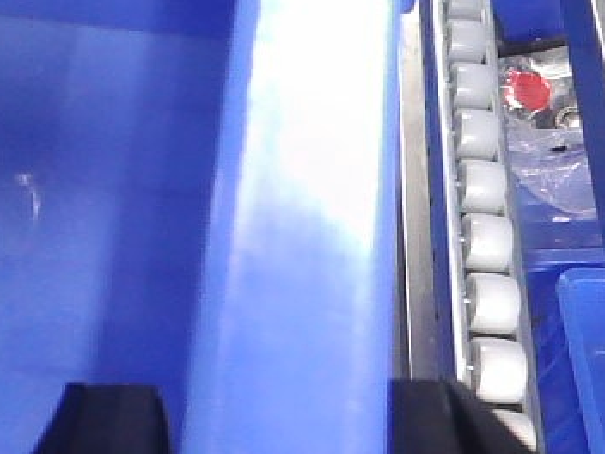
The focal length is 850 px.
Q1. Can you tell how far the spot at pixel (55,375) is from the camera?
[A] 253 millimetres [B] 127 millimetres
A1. [A]

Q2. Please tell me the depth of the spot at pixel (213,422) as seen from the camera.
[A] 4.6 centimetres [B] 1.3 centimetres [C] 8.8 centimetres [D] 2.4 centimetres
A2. [C]

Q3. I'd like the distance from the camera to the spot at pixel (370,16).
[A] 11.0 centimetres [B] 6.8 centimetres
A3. [A]

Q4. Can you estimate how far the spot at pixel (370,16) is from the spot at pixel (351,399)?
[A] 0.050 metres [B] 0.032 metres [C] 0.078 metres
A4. [A]

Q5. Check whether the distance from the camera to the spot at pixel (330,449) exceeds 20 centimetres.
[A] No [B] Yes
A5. [A]

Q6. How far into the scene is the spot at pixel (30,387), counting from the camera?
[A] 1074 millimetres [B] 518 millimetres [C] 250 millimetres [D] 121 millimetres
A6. [C]

